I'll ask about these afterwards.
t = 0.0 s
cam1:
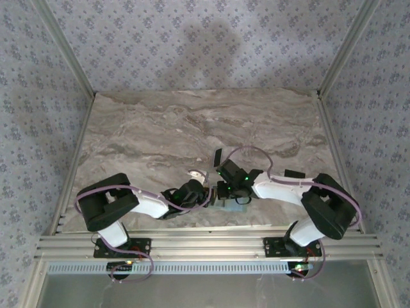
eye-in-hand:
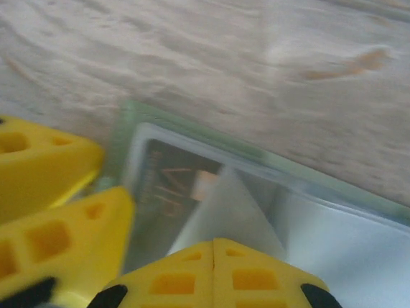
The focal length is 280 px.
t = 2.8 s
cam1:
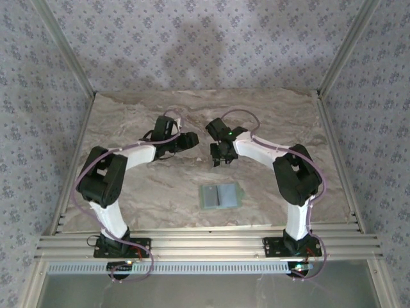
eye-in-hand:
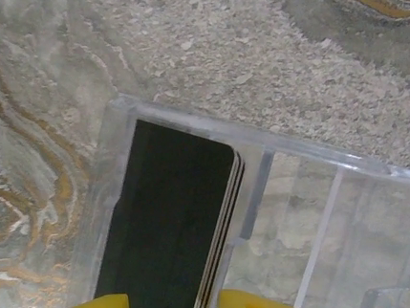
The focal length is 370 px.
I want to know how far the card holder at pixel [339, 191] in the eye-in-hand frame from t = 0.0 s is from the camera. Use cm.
9.1 cm
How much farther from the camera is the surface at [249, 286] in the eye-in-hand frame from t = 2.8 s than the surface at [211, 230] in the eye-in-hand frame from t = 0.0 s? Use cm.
3.7 cm
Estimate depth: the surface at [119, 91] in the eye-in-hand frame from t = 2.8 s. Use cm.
13.4 cm
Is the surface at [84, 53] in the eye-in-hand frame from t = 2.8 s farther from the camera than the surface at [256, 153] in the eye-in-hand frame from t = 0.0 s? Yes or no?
yes
